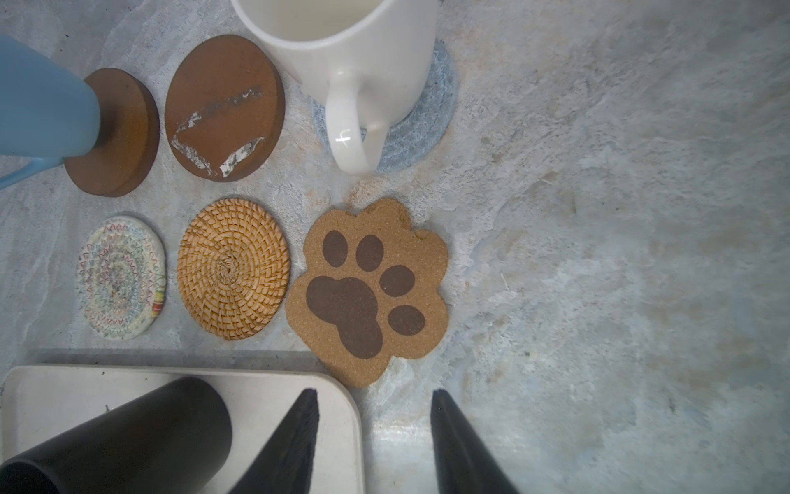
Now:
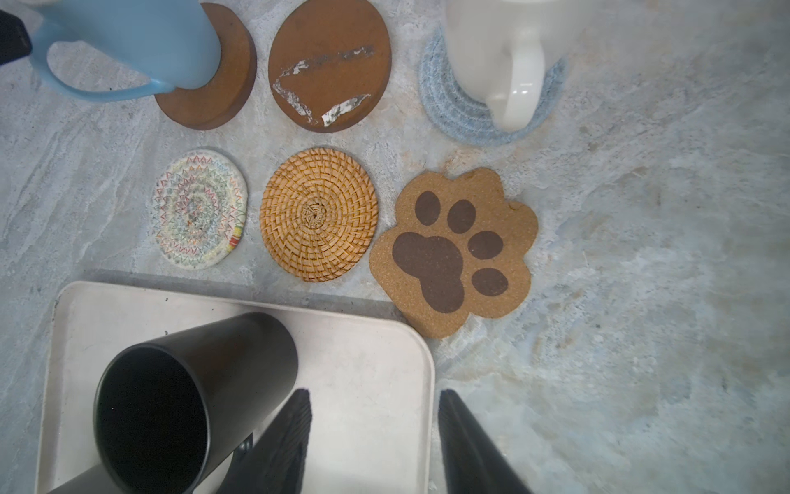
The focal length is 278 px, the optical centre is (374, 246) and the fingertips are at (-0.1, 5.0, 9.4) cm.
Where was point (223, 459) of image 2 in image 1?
out of view
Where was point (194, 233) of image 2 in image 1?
[118, 303]
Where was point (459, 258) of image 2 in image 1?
[372, 298]
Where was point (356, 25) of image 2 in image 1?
[241, 67]
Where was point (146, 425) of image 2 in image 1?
out of view
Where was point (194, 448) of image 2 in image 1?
out of view
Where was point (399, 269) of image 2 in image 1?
[315, 316]
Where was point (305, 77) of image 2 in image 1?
[200, 128]
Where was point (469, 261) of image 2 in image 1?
[383, 300]
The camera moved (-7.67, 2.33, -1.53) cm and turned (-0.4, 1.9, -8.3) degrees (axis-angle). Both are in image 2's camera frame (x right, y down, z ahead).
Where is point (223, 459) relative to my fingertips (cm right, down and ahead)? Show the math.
Same point in image 1: out of view, so can't triangulate
Estimated depth ≈ 15.8 cm
Right of the camera ≈ -8.6 cm
Down from the camera ≈ 11.4 cm
Offset = (right, down, depth) − fingertips = (-8.6, 11.4, 15.8) − (-0.1, 5.0, 9.4) = (-8.5, 6.4, 6.4) cm
Is that point where the fingertips would close? no
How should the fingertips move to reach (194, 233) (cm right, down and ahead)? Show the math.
Same point in image 1: (118, 303)
Lens distortion: small
Without the rotation = (118, 303) rotated by (0.4, -1.9, 8.3) degrees = (95, 263)
Parallax in x = 95 − 194 = -99 px
Pixels from centre = 95 − 374 = -279 px
Depth = (focal length × move right − pixels from centre × move ahead) / parallax = (278 × (-7.67) − (-279) × (-1.53)) / (-99) = (-2132.26 − 426.87) / (-99) = -2559.13 / (-99) = 25.8 cm
Right of the camera = (x − centre x) × depth / focal length = (194 − 374) × 25.8 / 278 = -16.7 cm
Down from the camera = (y − centre y) × depth / focal length = (233 − 246) × 25.8 / 278 = -1.2 cm
Offset = (right, down, depth) − fingertips = (-16.7, -1.2, 25.8) − (-0.1, 5.0, 9.4) = (-16.6, -6.2, 16.4) cm
Is that point where the fingertips would close? no
